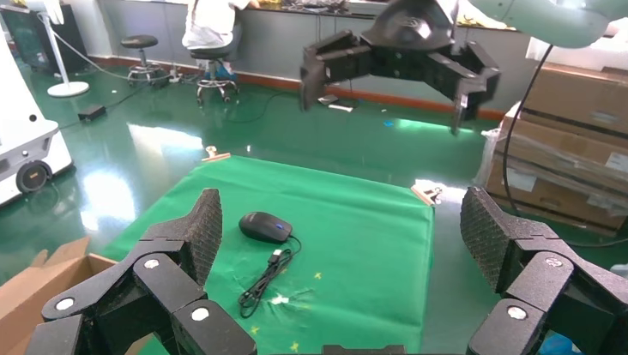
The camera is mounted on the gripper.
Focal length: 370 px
Query: is there a black mouse here
Result: yep
Query: Under 8 ft from the camera, the spot at pixel column 255, row 1?
Result: nope
Query: Which is nearer in depth, the spot at pixel column 610, row 147 or the spot at pixel column 419, row 165?
Result: The spot at pixel column 610, row 147 is closer.
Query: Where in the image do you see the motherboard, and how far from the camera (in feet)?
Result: I'd need a view that shows the motherboard, and this one doesn't.
